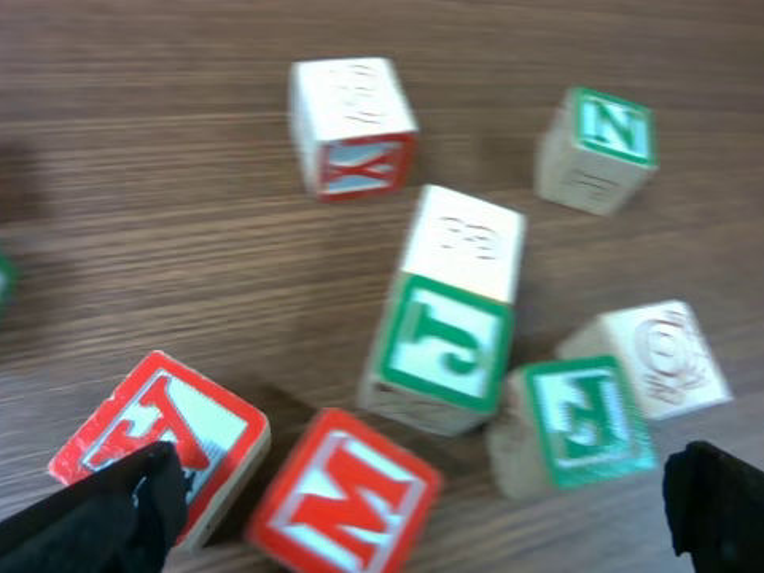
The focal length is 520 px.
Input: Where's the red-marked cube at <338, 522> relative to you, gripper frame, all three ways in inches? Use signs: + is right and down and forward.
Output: [-0.7, +0.7, +0.1]
